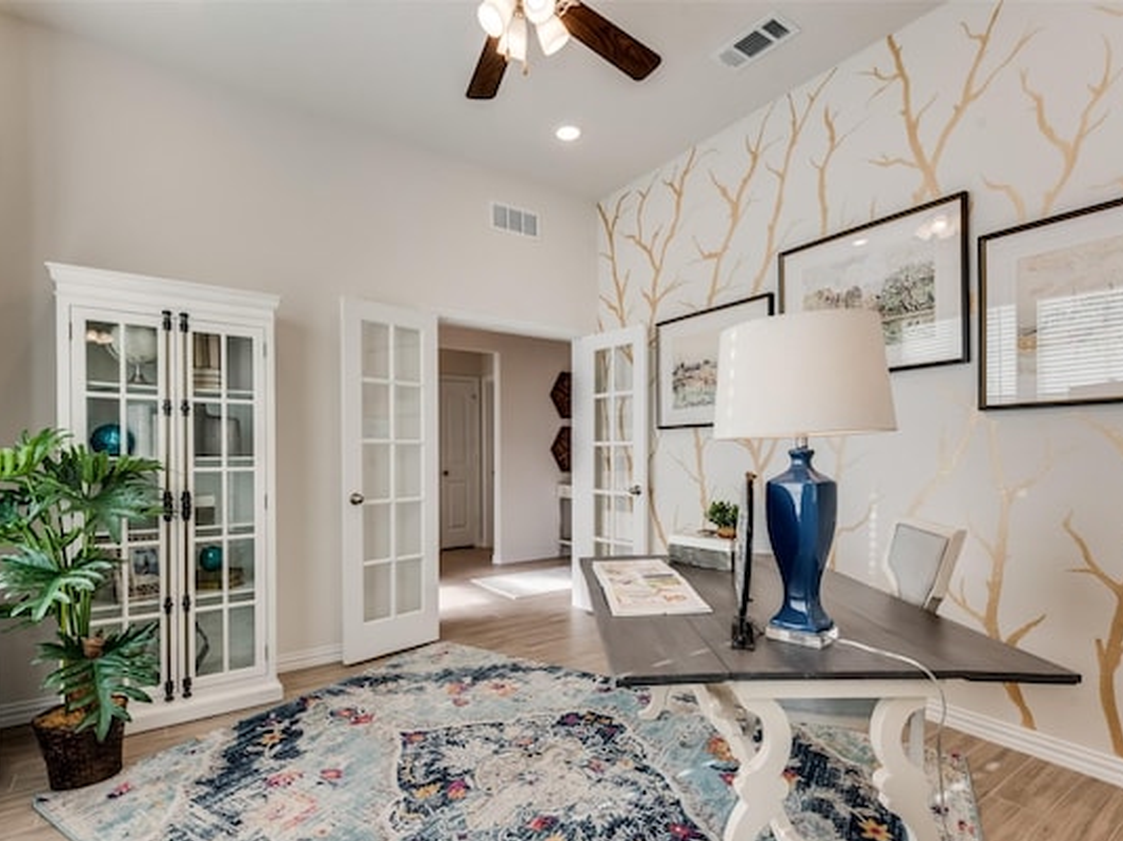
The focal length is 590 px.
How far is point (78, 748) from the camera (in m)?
2.012
